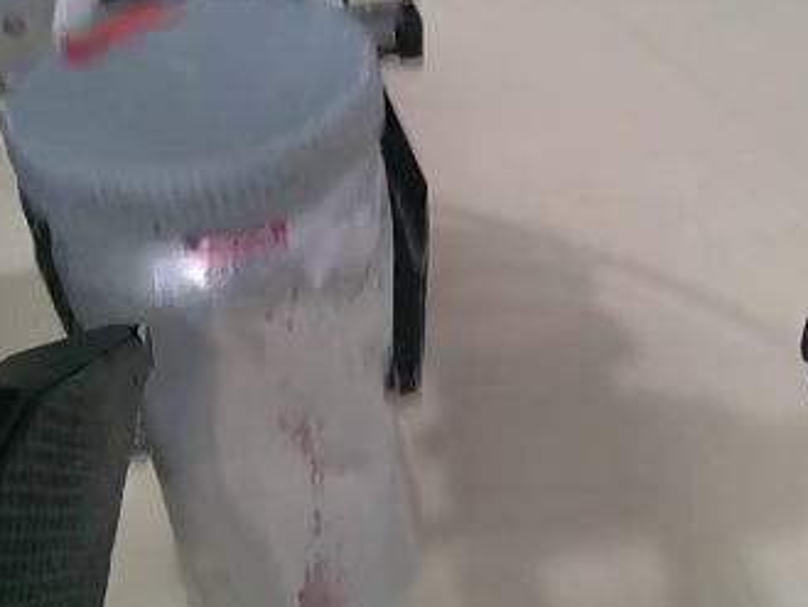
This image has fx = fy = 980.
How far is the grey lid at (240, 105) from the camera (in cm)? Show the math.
Actual span ≈ 4.7 cm
Endpoints: (3, 124), (382, 95)
Span in the image = √((382 - 3)² + (124 - 95)²) = 380 px
Depth = focal length × actual span / span in the image = 980 × 4.7 / 380 = 12.1 cm
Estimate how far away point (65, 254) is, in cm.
12.0
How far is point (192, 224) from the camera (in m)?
0.112
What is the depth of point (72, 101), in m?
0.123
